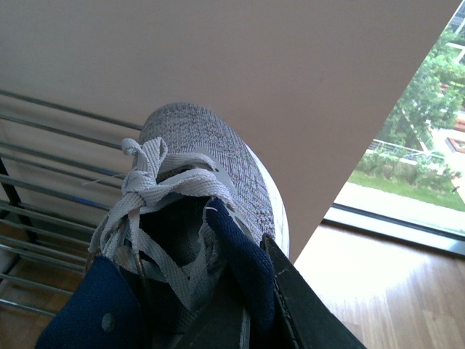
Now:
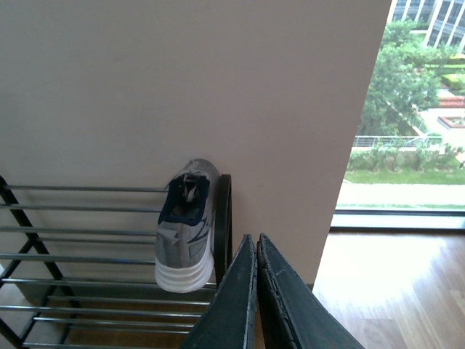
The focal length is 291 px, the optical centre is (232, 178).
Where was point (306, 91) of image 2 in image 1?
[319, 101]
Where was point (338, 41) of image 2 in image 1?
[367, 57]
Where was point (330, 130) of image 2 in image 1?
[334, 145]
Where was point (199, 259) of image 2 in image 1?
hidden
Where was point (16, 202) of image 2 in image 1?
out of view
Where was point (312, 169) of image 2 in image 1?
[307, 178]
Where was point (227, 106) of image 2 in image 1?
[232, 98]
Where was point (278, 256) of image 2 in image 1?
on the gripper
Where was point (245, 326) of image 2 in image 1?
on the gripper
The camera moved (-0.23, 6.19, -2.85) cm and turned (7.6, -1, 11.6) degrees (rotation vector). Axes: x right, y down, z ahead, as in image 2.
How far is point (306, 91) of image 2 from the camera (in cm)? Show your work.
Same point in image 1: (319, 101)
Lens distortion: small
Without the rotation = (319, 101) rotated by (-7.6, 1, -11.6) degrees = (309, 125)
Shift in y = 125 − 91 = 34 px
Pixels from centre = 125 − 178 = -53 px
Depth = (focal length × move down − pixels from centre × move ahead) ÷ shift = (291 × 6.19 − (-53) × (-2.85)) ÷ 34 = (1801.29 − 151.05) ÷ 34 = 1650.24 ÷ 34 = 48.5 cm
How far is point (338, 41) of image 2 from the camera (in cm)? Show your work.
Same point in image 1: (367, 57)
Lens distortion: small
Without the rotation = (367, 57) rotated by (-7.6, 1, -11.6) degrees = (344, 76)
Shift in y = 76 − 41 = 35 px
Pixels from centre = 76 − 178 = -102 px
Depth = (focal length × move down − pixels from centre × move ahead) ÷ shift = (291 × 6.19 − (-102) × (-2.85)) ÷ 35 = (1801.29 − 290.7) ÷ 35 = 1510.59 ÷ 35 = 43.2 cm
